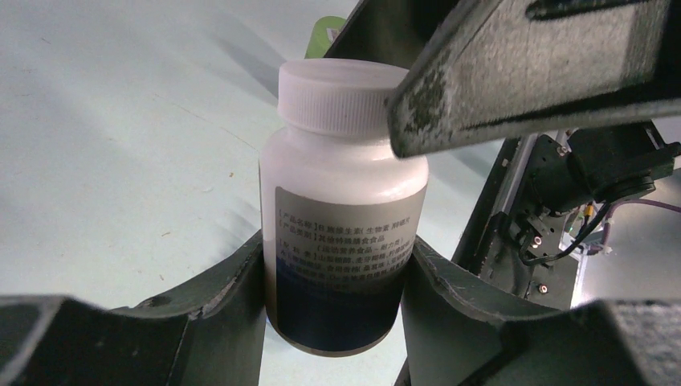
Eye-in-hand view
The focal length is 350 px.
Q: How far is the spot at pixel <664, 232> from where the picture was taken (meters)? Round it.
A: Its depth is about 0.51 meters.
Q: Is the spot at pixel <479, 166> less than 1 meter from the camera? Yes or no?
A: yes
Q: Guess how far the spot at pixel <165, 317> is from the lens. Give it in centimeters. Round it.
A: It's 5 centimeters away.
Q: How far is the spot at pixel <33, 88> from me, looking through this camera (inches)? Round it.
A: About 12 inches.
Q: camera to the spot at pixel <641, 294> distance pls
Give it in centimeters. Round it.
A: It's about 45 centimeters away.
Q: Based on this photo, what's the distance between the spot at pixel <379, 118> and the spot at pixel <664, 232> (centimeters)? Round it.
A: Close to 65 centimeters.
